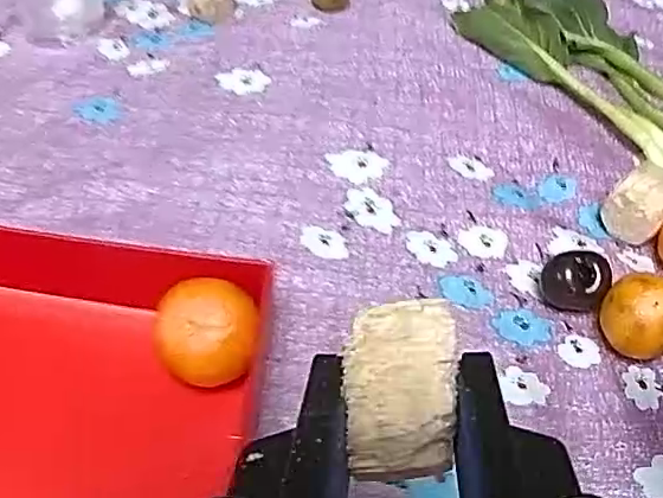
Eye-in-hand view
From the camera's angle, does the orange near (204, 325) head right if it's pushed away from the dark round fruit near (572, 282)? -> no
If the orange near (204, 325) were nudged slightly leftward in the image, would it get farther sideways from the dark round fruit near (572, 282)? -> yes
